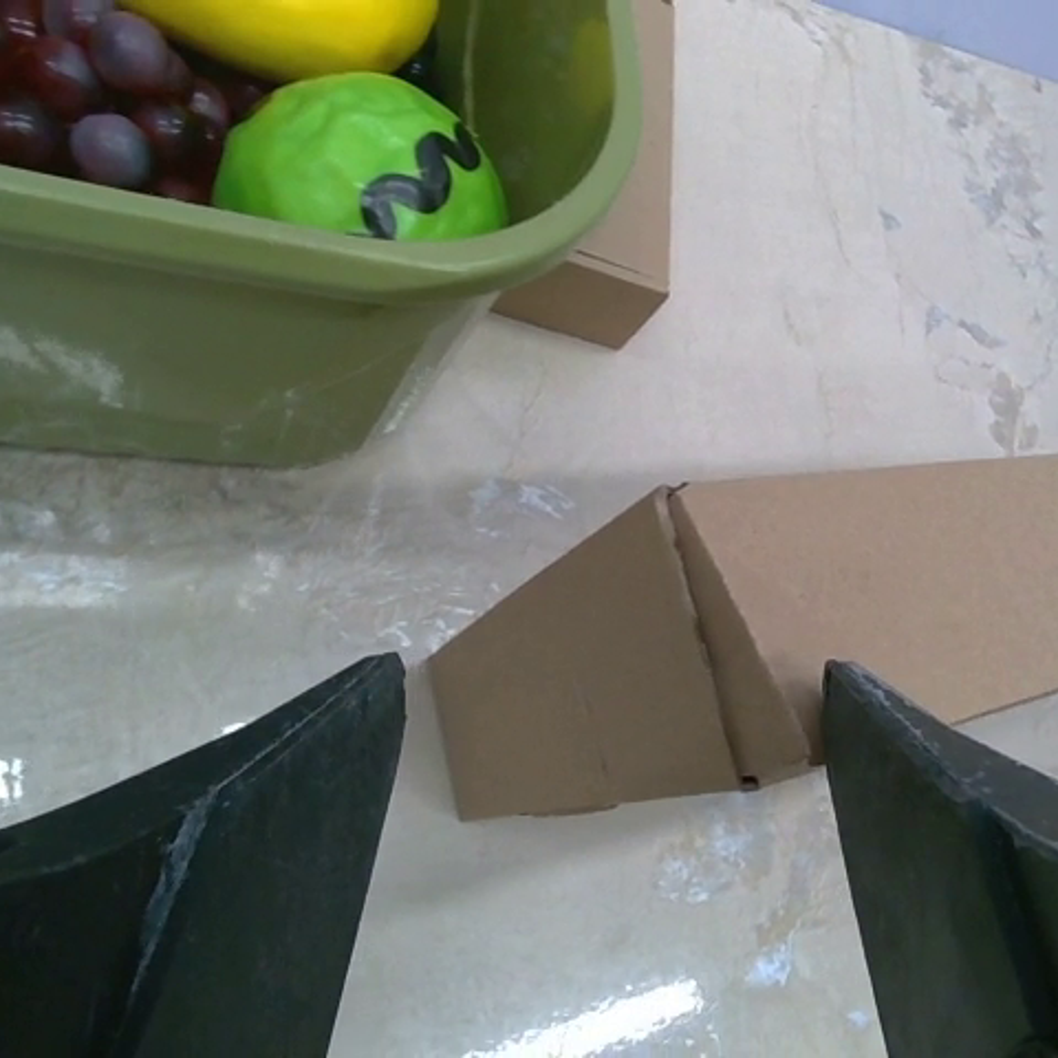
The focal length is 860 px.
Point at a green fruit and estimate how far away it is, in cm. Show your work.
Position in the image: (347, 153)
Opposite edges: (230, 135), (494, 170)
Apparent span = √((494 − 230)² + (170 − 135)²) = 266 px
Real span ≈ 6.9 cm
Distance from the camera = focal length × real span ÷ apparent span = 860 × 6.9 ÷ 266 = 22.3 cm
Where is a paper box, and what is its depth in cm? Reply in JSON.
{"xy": [651, 671], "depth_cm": 18.7}
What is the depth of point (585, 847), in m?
0.324
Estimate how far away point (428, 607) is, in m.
0.325
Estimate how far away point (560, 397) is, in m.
0.385
